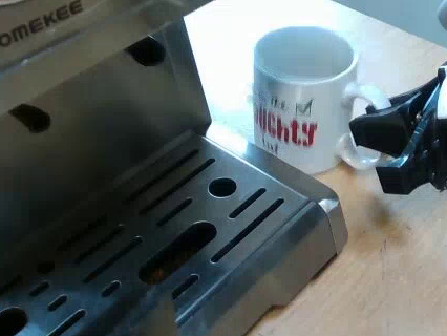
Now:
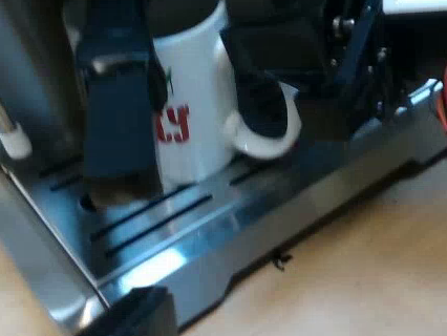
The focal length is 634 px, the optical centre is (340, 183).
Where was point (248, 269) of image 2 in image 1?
out of view
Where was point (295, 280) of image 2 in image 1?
out of view
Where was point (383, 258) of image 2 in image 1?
out of view
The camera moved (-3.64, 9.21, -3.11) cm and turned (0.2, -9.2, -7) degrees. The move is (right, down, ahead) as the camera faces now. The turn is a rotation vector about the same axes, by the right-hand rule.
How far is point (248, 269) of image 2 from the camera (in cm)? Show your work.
Same point in image 1: out of view, so can't triangulate
Depth by eye ≈ 39.6 cm
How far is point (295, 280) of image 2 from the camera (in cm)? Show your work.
Same point in image 1: out of view, so can't triangulate
Depth by eye ≈ 39.0 cm
